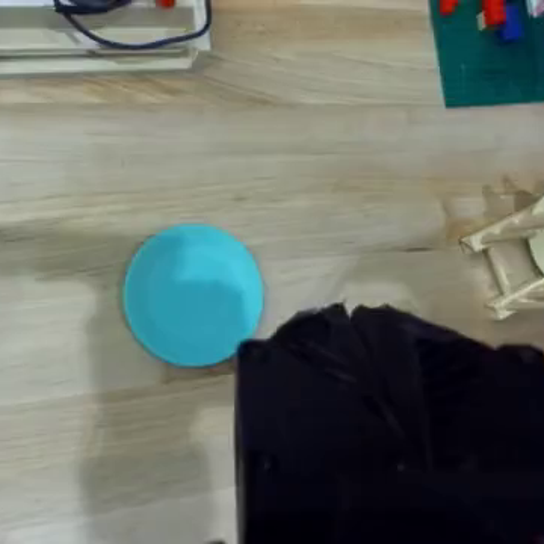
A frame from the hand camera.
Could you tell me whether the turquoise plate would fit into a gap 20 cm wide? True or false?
true
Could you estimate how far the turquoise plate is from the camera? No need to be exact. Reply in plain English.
The estimated depth of the turquoise plate from the camera is 45 cm.
